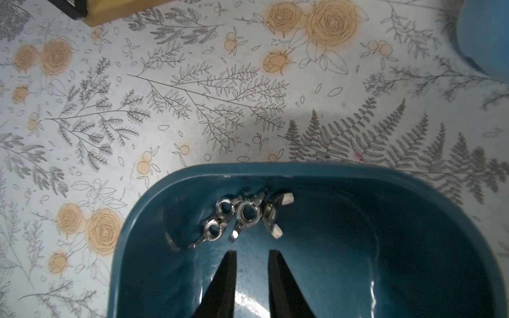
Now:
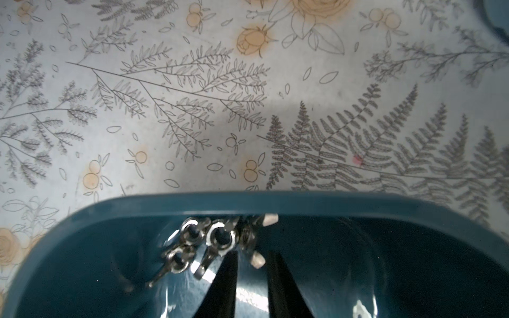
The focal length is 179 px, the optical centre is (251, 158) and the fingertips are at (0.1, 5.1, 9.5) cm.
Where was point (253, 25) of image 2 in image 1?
[277, 50]
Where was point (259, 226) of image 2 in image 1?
[279, 204]
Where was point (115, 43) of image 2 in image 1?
[167, 61]
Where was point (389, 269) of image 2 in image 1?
[380, 241]
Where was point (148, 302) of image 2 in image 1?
[189, 262]
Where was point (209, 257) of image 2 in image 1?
[239, 227]
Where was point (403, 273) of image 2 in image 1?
[390, 241]
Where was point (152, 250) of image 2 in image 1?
[191, 224]
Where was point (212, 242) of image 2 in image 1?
[241, 216]
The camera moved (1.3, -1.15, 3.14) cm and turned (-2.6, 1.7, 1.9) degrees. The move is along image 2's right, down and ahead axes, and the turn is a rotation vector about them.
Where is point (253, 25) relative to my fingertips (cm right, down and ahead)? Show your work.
In image 1: (277, 50)
Lens distortion: small
Corrected for the turn = (277, 50) rotated by (2.6, -1.7, -1.9) degrees = (268, 38)
Disparity in x = 268 - 253 = 15 px
Pixels from centre = 268 - 251 = 17 px
Depth = (focal length * move right - pixels from centre * move ahead) / disparity = (179 * 1.3 - 17 * 3.14) / 15 = (232.7 - 53.38) / 15 = 179.32 / 15 = 12.0 cm
Right of the camera: about 0.1 cm
Down from the camera: about -8.4 cm
From the fingertips = (right, down, depth) - fingertips = (0.1, -8.4, 12.0) - (0.1, 5.1, 9.5) = (0.0, -13.5, 2.5) cm
Between the fingers? no
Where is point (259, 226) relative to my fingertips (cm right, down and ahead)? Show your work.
In image 1: (279, 204)
Lens distortion: small
Corrected for the turn = (279, 204) rotated by (2.6, -1.7, -1.9) degrees = (275, 194)
Disparity in y = 194 - 226 = -32 px
Pixels from centre = 194 - 158 = 36 px
Depth = (focal length * move down - pixels from centre * move ahead) / disparity = (179 * (-1.15) - 36 * 3.14) / (-32) = (-205.85 - 113.04) / (-32) = -318.89 / (-32) = 10.0 cm
Right of the camera: about 0.4 cm
Down from the camera: about 3.5 cm
From the fingertips = (right, down, depth) - fingertips = (0.4, 3.5, 10.0) - (0.1, 5.1, 9.5) = (0.3, -1.6, 0.5) cm
Between the fingers? maybe
